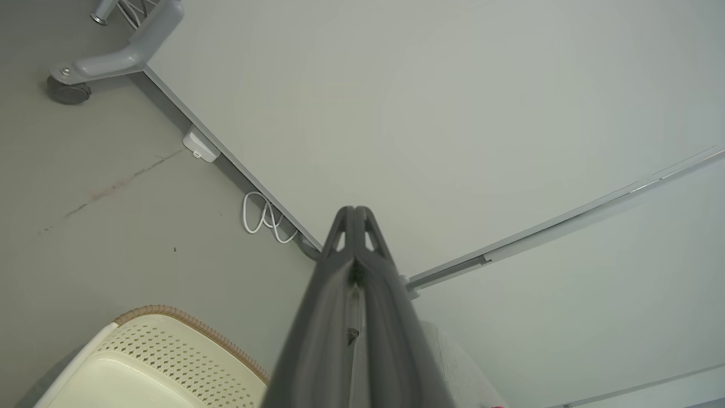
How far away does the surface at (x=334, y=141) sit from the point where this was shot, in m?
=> 0.70 meters
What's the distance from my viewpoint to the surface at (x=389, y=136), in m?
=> 0.69 meters
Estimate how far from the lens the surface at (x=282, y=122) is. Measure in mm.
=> 686 millimeters
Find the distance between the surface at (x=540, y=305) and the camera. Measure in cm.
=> 96 centimeters
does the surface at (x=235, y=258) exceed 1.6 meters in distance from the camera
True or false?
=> false
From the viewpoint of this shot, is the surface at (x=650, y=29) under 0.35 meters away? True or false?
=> false
